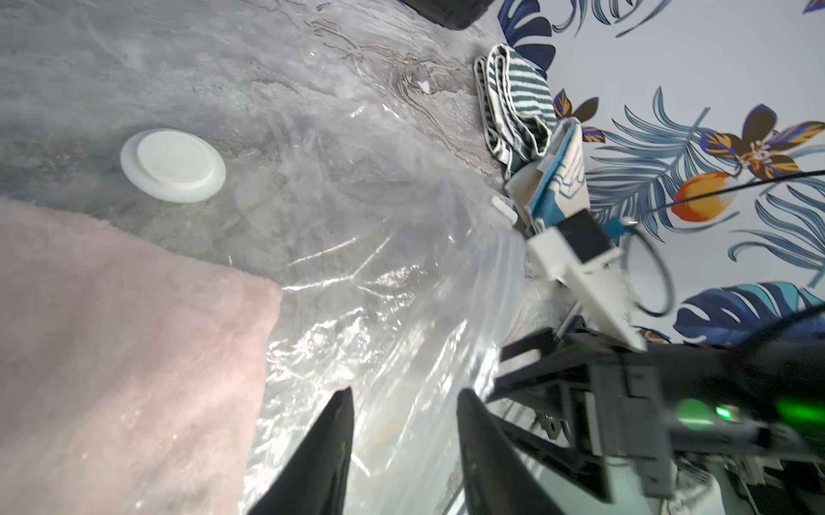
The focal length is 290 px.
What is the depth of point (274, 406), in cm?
21.1
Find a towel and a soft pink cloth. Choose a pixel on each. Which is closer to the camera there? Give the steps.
Towel: pixel (514, 92), depth: about 46.1 cm
Soft pink cloth: pixel (135, 329), depth: about 17.6 cm
Comparison: 17.6 < 46.1
Answer: soft pink cloth
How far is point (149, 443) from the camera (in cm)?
17.0
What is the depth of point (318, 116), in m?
0.282
